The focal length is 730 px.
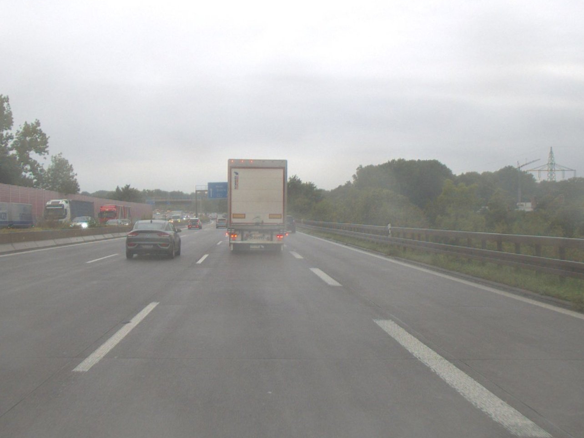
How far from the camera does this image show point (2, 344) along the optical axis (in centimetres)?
887

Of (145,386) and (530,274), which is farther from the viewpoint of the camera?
(530,274)

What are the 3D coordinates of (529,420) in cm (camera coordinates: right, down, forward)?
(186, 150, 581)

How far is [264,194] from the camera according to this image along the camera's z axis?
31100mm

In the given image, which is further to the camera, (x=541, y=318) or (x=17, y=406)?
(x=541, y=318)

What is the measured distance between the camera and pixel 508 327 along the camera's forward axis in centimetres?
1078

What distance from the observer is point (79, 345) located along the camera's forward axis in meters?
8.90

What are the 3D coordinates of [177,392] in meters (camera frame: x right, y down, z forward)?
(-1.04, 1.50, 6.63)

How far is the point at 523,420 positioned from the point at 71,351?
5.16 meters

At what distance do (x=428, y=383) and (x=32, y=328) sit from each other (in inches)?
231

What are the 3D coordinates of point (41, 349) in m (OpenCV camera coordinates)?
(-2.96, 1.47, 8.60)

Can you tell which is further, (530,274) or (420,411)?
(530,274)

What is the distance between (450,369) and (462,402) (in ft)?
4.49

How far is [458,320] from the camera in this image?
1152 cm

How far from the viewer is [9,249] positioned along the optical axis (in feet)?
102

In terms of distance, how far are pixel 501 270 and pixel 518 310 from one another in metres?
6.52

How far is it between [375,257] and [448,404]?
79.5ft

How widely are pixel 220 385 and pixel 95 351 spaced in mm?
2521

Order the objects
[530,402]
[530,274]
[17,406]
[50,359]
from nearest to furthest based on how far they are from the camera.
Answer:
1. [17,406]
2. [530,402]
3. [50,359]
4. [530,274]

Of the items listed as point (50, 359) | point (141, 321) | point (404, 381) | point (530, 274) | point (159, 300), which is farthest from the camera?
point (530, 274)

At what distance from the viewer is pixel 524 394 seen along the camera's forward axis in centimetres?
669

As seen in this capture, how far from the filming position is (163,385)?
6847 millimetres

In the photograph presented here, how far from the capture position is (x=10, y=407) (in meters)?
5.97
